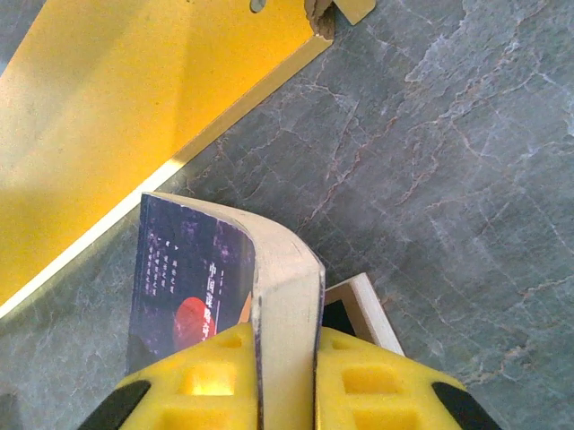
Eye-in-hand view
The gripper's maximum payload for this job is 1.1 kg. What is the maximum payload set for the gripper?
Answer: The maximum payload is 1.1 kg.
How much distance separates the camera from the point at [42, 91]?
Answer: 27.6 cm
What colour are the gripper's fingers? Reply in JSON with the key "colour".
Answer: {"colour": "yellow"}
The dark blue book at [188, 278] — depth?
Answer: 13.8 cm
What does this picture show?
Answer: A yellow gripper is holding a dark-covered paperback above a grey veined surface, next to a large yellow panel.
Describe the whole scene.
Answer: Two yellow gripper fingers at the bottom of the view are holding a thick paperback book with a dark cover. Beneath it is a dark grey stone-like surface with pale and reddish veins, and a light-edged object is partly hidden behind the book. A large yellow panel with a worn corner fills the upper left.
